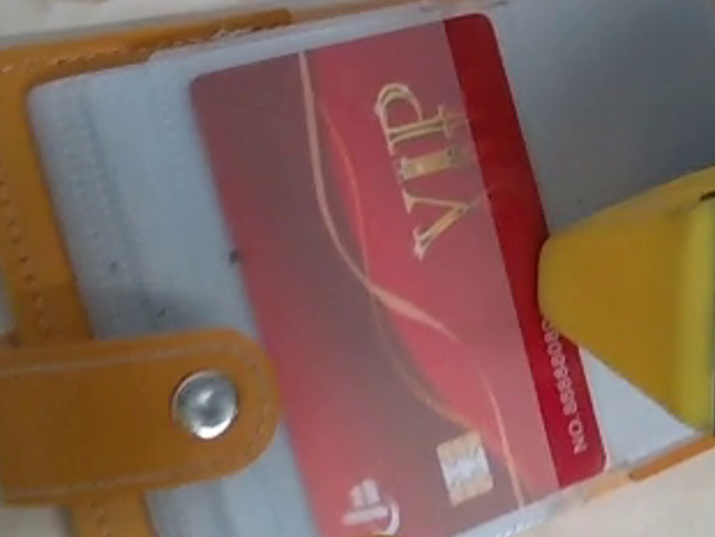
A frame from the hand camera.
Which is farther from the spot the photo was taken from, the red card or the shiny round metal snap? red card
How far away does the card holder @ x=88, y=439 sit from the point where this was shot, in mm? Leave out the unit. 122
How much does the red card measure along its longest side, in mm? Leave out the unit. 85
